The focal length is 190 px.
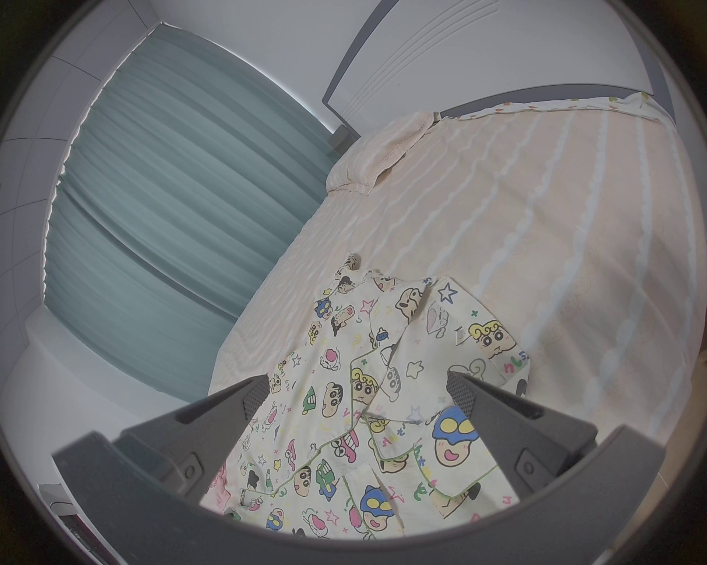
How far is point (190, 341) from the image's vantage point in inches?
58.01

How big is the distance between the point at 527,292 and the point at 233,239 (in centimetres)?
165.9

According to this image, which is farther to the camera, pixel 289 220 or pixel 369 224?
pixel 289 220

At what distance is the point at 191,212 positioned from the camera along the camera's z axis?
111.6cm

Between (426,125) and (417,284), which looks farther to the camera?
(426,125)

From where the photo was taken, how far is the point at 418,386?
0.180m

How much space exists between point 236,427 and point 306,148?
166.5 cm

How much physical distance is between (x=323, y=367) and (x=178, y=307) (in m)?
1.819

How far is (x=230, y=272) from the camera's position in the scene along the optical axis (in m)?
1.407

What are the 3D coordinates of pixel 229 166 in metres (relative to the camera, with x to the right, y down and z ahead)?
(-0.907, -0.854, 1.108)

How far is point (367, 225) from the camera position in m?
0.488

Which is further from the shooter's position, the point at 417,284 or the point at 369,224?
the point at 369,224

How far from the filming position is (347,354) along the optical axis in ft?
0.932

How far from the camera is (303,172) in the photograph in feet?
4.396

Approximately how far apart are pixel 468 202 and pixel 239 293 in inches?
67.71

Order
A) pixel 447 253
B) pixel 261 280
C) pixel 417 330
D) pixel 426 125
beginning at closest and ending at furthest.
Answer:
1. pixel 417 330
2. pixel 447 253
3. pixel 426 125
4. pixel 261 280

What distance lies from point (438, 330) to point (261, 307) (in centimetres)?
89.5

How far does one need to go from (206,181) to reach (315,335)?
58.92 inches

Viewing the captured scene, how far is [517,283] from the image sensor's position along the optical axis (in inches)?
6.39

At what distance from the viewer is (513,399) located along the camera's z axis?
50 mm

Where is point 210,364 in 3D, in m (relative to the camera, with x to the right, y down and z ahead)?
(-1.535, 0.874, 1.648)

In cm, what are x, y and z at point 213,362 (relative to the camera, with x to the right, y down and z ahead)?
(-149.4, 84.3, 165.0)

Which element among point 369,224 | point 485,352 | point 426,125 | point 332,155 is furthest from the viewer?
point 332,155
